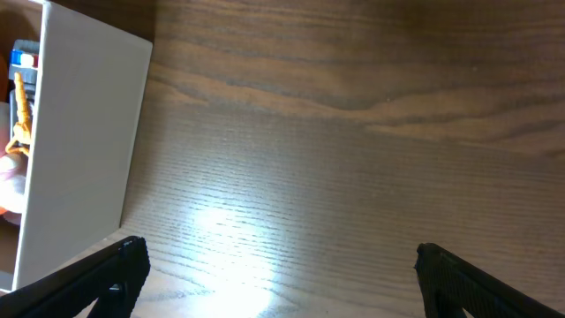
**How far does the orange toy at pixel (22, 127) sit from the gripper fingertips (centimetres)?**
around 22.4 centimetres

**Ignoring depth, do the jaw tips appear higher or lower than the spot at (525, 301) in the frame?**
higher

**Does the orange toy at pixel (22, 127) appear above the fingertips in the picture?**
yes

